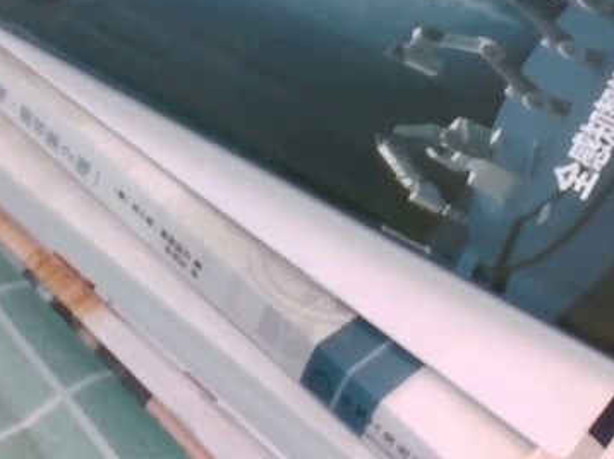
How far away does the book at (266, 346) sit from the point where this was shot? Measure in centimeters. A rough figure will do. The book at (266, 346) sits about 26 cm away.
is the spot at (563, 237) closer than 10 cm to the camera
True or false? false
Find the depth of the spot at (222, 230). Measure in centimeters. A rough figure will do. Approximately 27 cm.
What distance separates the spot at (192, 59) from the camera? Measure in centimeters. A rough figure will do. 30 cm, roughly.
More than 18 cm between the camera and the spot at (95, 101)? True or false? true
